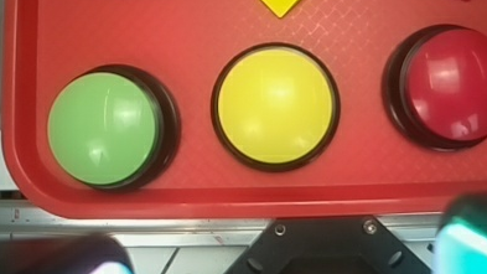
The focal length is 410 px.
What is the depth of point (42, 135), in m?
0.285
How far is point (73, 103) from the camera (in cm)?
24.9
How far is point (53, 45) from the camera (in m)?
0.288
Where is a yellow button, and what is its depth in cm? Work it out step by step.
Location: (274, 108)
Opposite edges: (231, 63), (319, 151)
Apparent size = sqrt((319 - 231)^2 + (151 - 63)^2) = 124 px
Actual size: about 7.8 cm
Distance = focal length * actual size / apparent size = 410 * 7.8 / 124 = 25.8 cm
